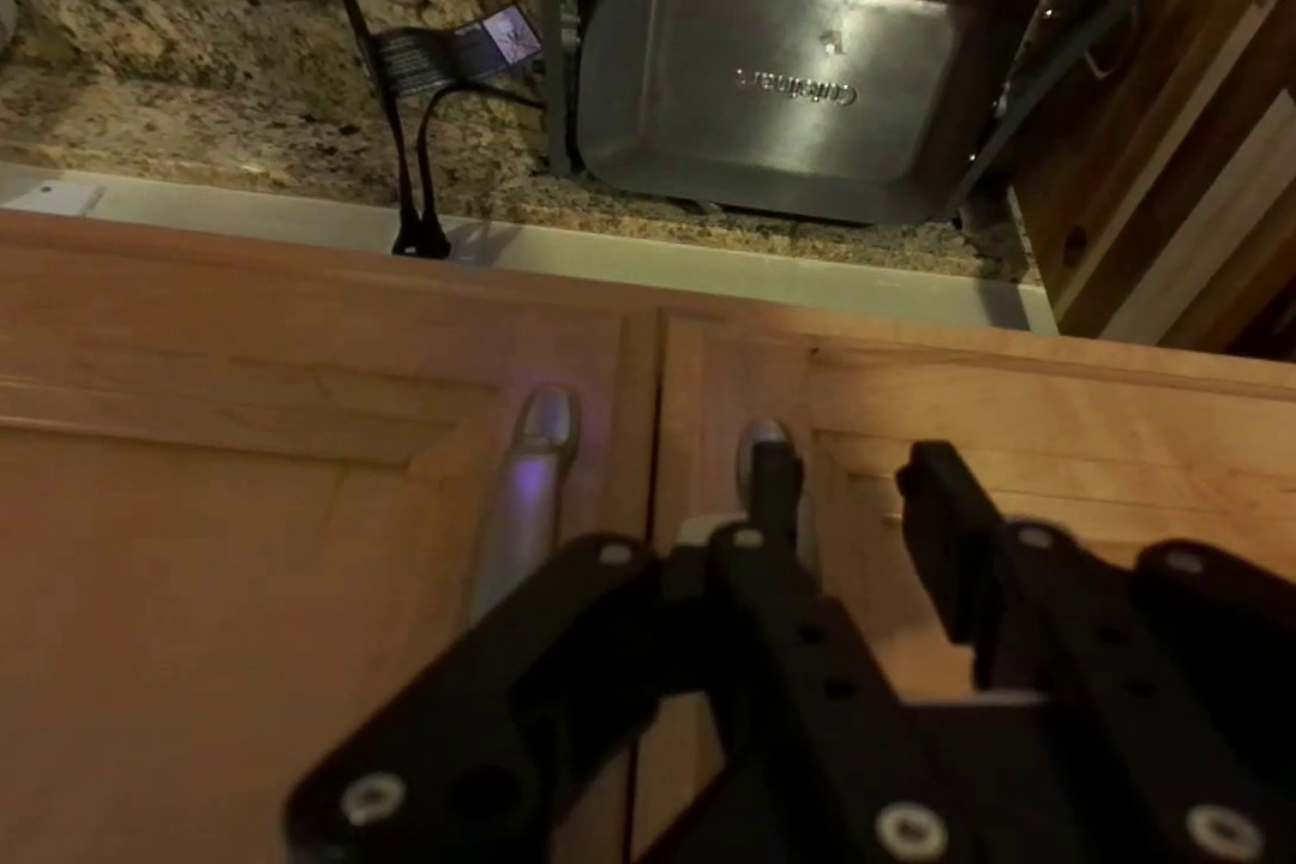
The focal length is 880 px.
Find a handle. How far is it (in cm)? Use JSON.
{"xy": [515, 547], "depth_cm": 17.2}
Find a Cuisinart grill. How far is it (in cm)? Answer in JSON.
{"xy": [825, 109], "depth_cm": 58.6}
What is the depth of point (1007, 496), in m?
0.228
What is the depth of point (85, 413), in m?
0.206
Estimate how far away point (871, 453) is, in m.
0.225
